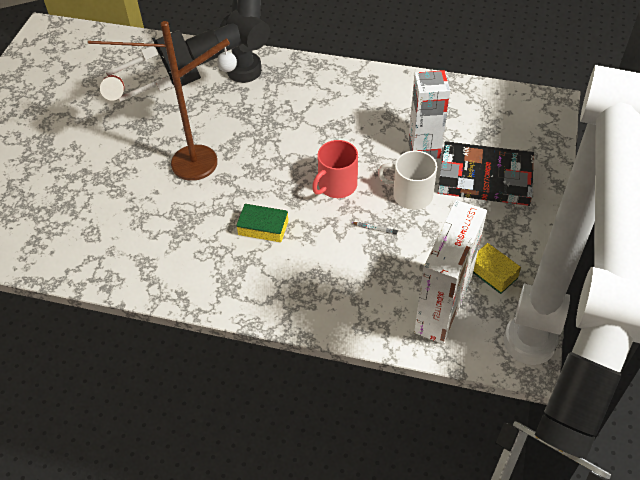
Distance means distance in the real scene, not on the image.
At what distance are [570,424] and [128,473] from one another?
1609 millimetres

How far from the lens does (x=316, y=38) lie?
3325 mm

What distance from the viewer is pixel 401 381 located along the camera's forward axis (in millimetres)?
2343

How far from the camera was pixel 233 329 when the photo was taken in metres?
1.506

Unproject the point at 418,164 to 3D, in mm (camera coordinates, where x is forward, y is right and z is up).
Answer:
(1684, 211, 162)

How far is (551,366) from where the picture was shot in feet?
4.734

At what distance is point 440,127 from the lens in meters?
1.687

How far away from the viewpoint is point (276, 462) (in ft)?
7.214

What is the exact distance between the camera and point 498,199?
5.506ft

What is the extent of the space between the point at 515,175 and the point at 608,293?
2.795ft

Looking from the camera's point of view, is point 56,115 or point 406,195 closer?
point 406,195

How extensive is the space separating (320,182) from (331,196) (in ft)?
0.126

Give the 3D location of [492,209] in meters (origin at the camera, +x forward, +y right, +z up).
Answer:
(1.672, 0.367, 0.065)

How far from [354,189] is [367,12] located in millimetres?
1937

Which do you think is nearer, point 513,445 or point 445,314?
point 513,445

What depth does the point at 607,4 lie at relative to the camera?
3423mm

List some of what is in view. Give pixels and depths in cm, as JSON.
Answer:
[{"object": "sponge", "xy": [262, 222], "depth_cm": 162.0}]

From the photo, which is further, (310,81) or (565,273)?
(310,81)
